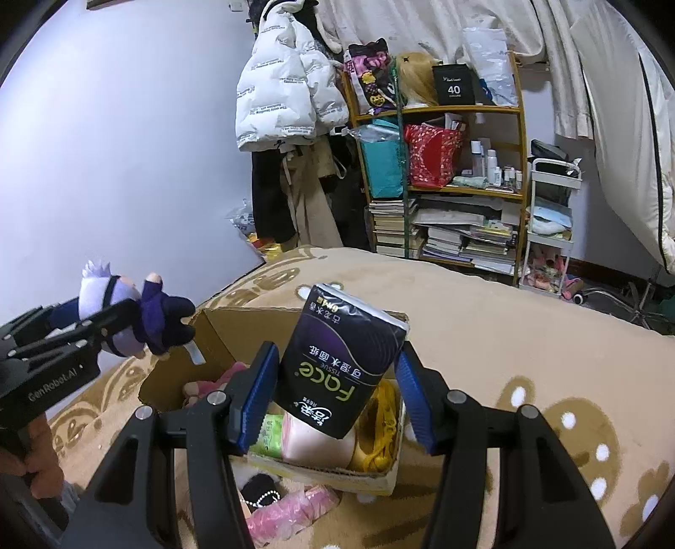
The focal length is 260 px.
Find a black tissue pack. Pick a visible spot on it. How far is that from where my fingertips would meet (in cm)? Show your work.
Where the fingertips would meet: pixel (338, 352), depth ≈ 12.9 cm
Black tissue pack: pixel (342, 359), depth ≈ 10.6 cm
Forward = object depth - fingertip depth = 10.6 - 12.9 = -2.3 cm
Right of the fingertips ≈ 0.1 cm
Down from the fingertips ≈ -0.3 cm
Distance = √(forward² + right² + down²) = √((-2.3)² + 0.1² + (-0.3)²) = 2.3 cm
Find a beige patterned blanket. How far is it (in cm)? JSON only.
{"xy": [506, 338], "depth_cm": 29.8}
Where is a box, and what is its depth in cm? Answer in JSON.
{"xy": [236, 325], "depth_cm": 29.1}
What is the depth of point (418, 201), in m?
1.056
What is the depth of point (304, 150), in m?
1.033
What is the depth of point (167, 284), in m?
1.075
